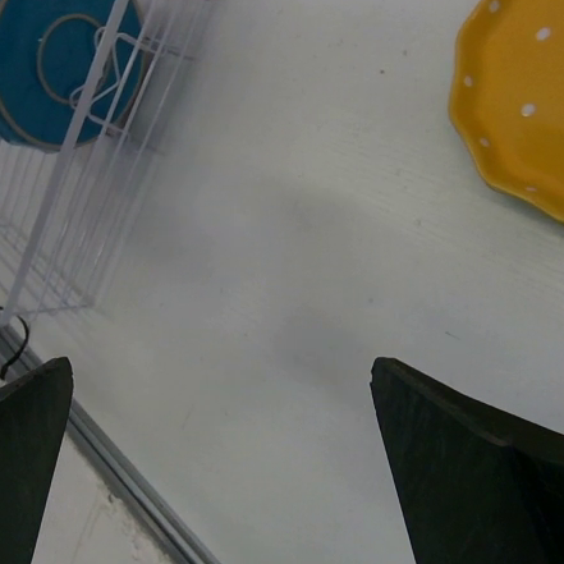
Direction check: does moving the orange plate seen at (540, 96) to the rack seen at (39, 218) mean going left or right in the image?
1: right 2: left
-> 2
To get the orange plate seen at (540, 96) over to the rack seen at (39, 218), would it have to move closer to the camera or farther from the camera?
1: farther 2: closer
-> 1
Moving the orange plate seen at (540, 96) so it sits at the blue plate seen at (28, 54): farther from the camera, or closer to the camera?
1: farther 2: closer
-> 1
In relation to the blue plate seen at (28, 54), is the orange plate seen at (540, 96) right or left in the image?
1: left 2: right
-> 2
